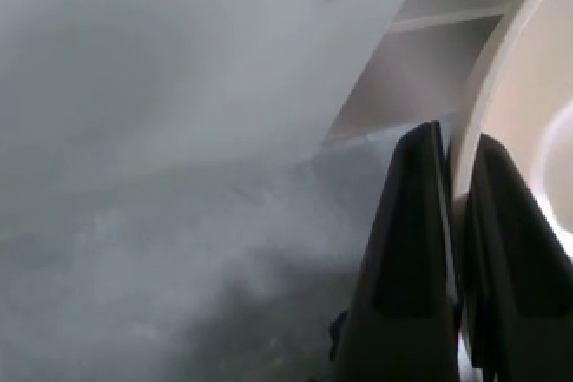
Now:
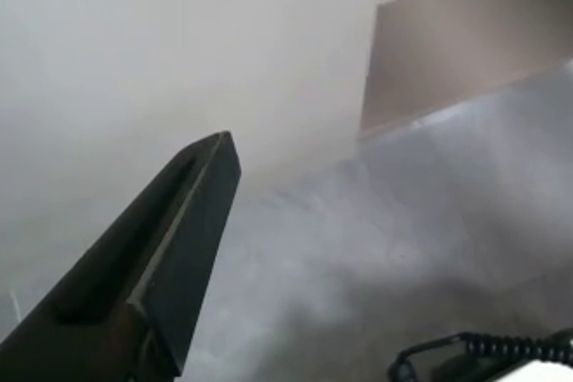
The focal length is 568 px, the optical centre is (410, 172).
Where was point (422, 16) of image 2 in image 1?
[380, 47]
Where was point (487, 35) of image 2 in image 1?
[431, 70]
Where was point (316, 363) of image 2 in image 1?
[252, 345]
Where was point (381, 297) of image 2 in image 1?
[315, 289]
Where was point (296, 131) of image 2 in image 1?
[279, 128]
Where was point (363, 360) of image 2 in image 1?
[295, 345]
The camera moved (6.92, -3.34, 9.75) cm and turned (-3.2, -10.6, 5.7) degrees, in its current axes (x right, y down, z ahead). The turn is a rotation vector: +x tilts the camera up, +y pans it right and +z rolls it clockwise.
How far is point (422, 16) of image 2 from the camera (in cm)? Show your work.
Match in image 1: (380, 47)
Lens distortion: small
With the camera's turn undone = (380, 47) rotated by (3.2, 10.6, -5.7) degrees = (472, 11)
Shift in x = 472 − 422 = 50 px
Pixels from centre = 472 − 410 = 62 px
Depth = (focal length × move right − pixels from centre × move ahead) / shift = (568 × 6.92 − 62 × 9.75) / 50 = (3930.56 − 604.5) / 50 = 3326.06 / 50 = 66.5 cm
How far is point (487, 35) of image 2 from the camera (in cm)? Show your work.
Match in image 1: (431, 70)
Lens distortion: small
With the camera's turn undone = (431, 70) rotated by (3.2, 10.6, -5.7) degrees = (527, 27)
Shift in x = 527 − 487 = 40 px
Pixels from centre = 527 − 410 = 117 px
Depth = (focal length × move right − pixels from centre × move ahead) / shift = (568 × 6.92 − 117 × 9.75) / 40 = (3930.56 − 1140.75) / 40 = 2789.81 / 40 = 69.7 cm
